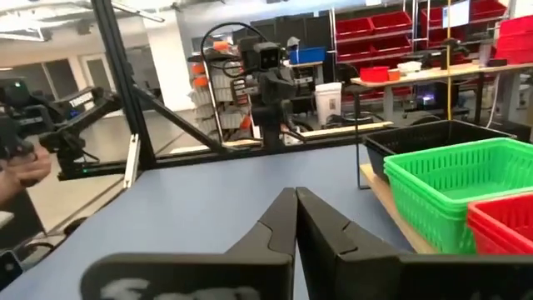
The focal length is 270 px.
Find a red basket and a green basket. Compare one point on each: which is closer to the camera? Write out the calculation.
Red basket: pixel (391, 22), depth ≈ 358.6 cm
Green basket: pixel (443, 177), depth ≈ 37.1 cm
Compare the depths: 37.1 < 358.6
Closer: green basket
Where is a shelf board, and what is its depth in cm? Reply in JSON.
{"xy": [369, 37], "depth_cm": 355.5}
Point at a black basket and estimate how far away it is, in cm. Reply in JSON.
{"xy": [441, 133], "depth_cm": 47.4}
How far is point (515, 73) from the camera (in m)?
2.490
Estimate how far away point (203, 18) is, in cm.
392.0
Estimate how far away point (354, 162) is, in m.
0.632
